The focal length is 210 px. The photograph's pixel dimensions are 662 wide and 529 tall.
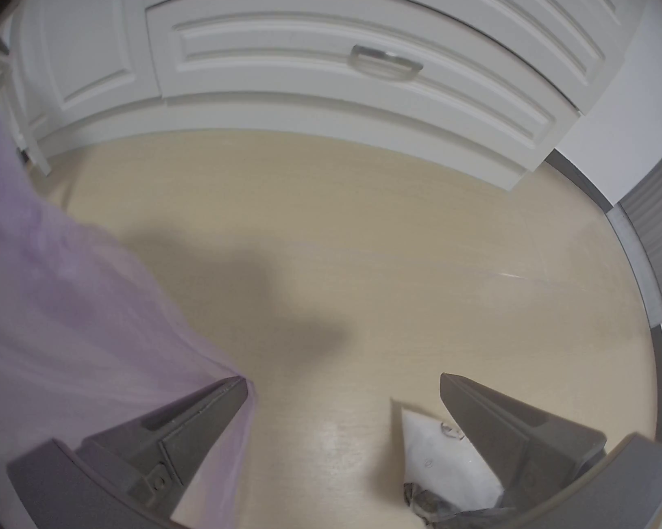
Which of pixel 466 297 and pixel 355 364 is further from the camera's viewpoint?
pixel 466 297

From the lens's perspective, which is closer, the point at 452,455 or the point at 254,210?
the point at 452,455

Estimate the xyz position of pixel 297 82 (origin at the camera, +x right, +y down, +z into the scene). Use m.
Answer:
(-0.057, -0.299, 0.283)

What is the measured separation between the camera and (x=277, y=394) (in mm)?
172

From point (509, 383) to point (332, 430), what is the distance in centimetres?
23.5

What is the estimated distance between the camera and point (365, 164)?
35.3 centimetres

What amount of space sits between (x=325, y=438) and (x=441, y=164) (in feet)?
1.676

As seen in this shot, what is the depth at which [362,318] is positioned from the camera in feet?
0.717

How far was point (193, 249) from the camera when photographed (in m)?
0.231

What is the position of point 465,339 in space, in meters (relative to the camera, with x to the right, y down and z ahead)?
(0.164, 0.091, 0.220)

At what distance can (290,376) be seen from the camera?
7.14 inches

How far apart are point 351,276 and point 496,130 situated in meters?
0.402

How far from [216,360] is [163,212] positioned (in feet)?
0.727

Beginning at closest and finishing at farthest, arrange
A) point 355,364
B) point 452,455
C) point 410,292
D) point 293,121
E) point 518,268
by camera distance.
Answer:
point 452,455 → point 355,364 → point 410,292 → point 518,268 → point 293,121

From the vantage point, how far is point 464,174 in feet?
1.329

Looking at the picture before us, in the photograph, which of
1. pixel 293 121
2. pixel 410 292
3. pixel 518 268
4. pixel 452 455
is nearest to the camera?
pixel 452 455

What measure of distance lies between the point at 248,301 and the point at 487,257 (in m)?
0.355

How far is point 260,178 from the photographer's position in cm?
30.1

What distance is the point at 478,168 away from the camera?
1.261 ft

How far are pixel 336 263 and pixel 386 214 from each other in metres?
0.116

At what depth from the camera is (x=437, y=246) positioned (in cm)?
28.5

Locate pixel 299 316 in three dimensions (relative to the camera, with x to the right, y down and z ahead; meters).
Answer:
(-0.032, 0.053, 0.211)
